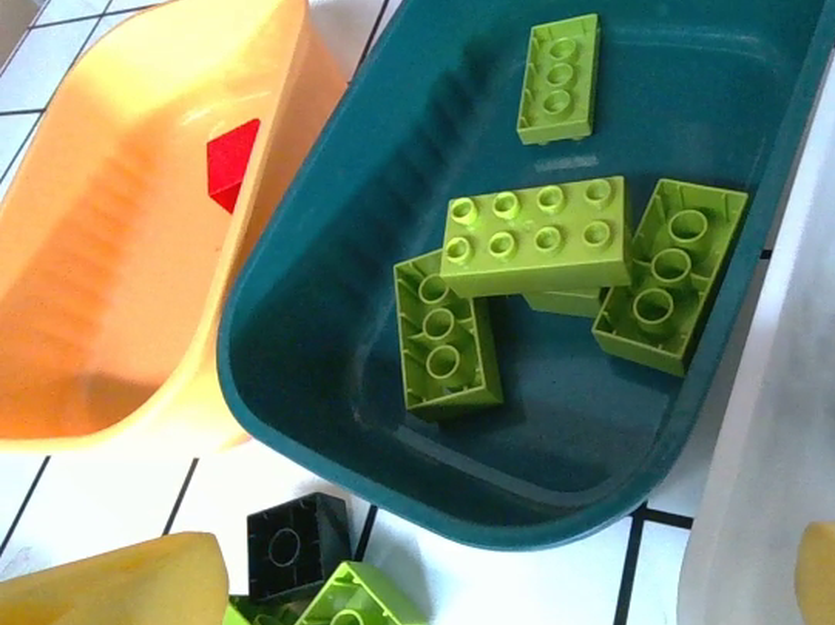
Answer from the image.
[request] Relative to the green brick @ (650, 321), tell me if the orange tub @ (121, 256) is right or left in the image.
[reply] left
[request] To be at the green brick @ (650, 321), must the orange tub @ (121, 256) go farther from the camera or closer to it?
[reply] closer
